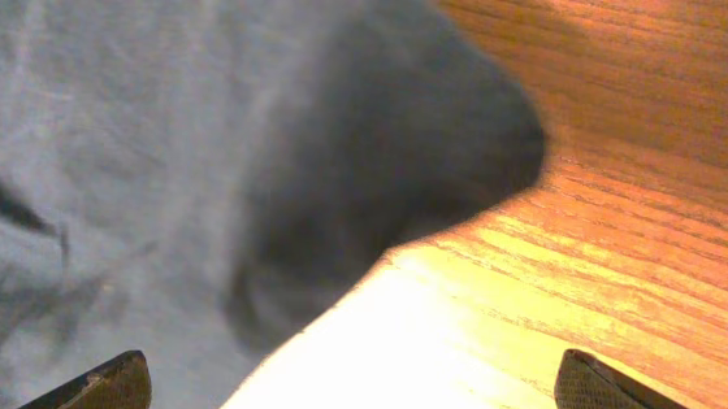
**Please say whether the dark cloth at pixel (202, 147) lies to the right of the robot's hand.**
Nope

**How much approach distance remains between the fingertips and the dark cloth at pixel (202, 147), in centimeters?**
11.9

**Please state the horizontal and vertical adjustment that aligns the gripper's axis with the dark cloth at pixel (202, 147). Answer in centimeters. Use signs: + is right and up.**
(-6.8, 2.6)

